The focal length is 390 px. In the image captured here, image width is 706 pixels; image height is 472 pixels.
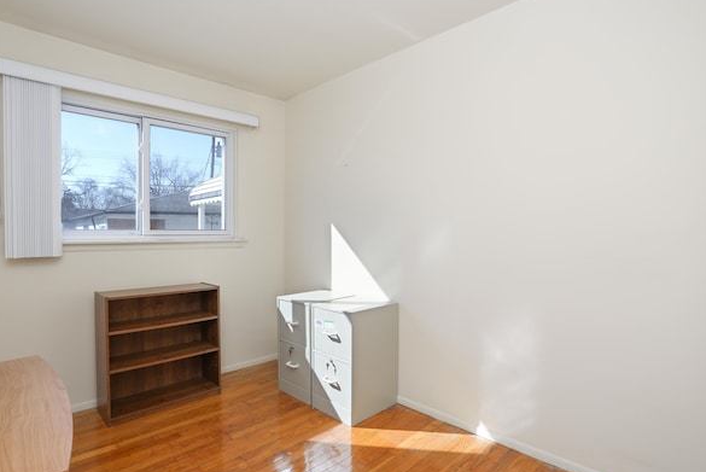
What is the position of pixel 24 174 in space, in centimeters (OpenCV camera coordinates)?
(-209, -39, 242)

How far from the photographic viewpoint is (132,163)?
9.89 ft

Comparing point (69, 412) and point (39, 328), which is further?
point (39, 328)

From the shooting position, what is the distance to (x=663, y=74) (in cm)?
181

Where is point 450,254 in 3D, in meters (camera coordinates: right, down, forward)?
(0.64, 0.12, 2.57)

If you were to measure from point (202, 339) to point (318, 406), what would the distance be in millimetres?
1169

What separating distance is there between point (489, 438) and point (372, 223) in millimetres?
1643

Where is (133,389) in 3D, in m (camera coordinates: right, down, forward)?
(-1.65, 1.15, 2.86)

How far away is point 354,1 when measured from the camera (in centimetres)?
224

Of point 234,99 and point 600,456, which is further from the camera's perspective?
point 234,99

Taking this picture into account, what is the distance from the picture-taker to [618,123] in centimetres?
193

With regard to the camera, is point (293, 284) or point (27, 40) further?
point (293, 284)

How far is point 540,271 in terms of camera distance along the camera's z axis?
218 cm

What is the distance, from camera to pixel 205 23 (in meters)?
2.44

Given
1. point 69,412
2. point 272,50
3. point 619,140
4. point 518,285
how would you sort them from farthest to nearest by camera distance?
point 272,50, point 518,285, point 619,140, point 69,412

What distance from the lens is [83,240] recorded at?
2698mm

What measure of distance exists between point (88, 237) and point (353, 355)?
6.83 ft

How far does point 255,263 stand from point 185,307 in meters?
0.77

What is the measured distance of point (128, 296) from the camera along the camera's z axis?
2.57m

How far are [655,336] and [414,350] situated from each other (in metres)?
1.39

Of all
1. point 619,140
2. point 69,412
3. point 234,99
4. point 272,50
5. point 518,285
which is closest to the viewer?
point 69,412

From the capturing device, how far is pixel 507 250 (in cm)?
231

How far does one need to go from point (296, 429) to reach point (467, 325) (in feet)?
4.22
